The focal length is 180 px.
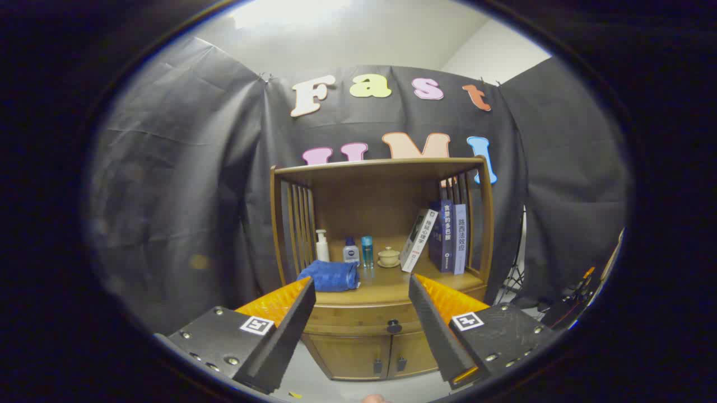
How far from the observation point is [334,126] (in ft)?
2.86

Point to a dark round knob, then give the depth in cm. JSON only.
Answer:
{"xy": [394, 326], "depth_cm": 37.8}

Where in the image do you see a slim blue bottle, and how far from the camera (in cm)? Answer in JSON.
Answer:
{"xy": [366, 250], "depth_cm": 65.4}

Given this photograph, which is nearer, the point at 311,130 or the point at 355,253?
the point at 355,253

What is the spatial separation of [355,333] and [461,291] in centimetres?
31.2

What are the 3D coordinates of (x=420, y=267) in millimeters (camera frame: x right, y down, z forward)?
(213, 245, 616)

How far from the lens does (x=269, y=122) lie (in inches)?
33.02

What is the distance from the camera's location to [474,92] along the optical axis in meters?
0.84

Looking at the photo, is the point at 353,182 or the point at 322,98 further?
the point at 322,98

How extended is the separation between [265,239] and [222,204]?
0.27m

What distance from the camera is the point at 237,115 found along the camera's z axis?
63.7cm

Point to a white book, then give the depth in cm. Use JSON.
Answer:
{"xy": [417, 242], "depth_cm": 57.1}

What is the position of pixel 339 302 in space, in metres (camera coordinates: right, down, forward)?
(-0.059, 0.270, 0.404)

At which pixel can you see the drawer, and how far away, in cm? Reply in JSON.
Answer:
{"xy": [364, 321], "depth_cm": 38.6}

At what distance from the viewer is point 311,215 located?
2.240 feet

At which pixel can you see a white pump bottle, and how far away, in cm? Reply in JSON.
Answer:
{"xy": [321, 246], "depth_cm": 64.0}

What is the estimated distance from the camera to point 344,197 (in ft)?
2.44

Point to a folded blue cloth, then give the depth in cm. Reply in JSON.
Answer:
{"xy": [329, 276], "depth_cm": 46.3}

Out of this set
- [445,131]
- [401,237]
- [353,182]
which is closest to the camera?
[353,182]

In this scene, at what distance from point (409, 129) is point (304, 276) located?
90.7cm

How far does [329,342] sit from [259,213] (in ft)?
2.21

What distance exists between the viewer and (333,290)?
1.478 feet

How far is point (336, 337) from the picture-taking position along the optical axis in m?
0.38
